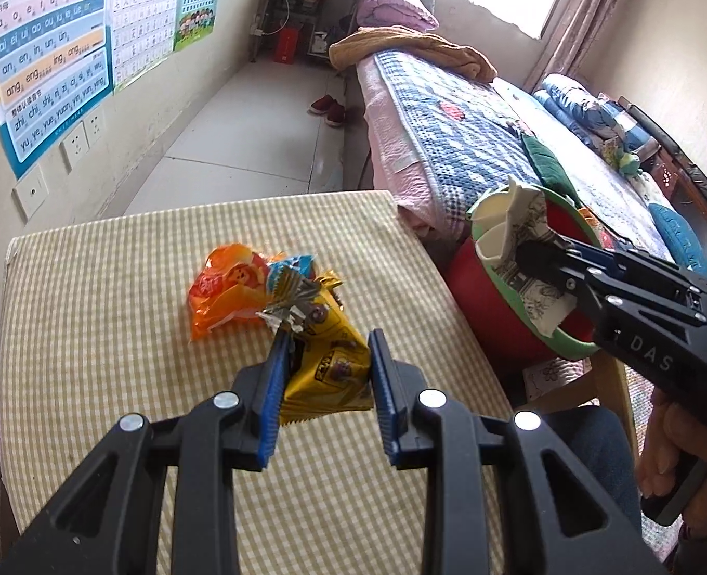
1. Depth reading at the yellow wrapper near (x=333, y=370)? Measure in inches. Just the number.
4.0
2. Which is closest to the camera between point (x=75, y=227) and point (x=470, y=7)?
point (x=75, y=227)
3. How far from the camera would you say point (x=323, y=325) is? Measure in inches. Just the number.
4.3
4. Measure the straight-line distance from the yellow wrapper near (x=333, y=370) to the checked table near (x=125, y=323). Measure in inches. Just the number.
10.3
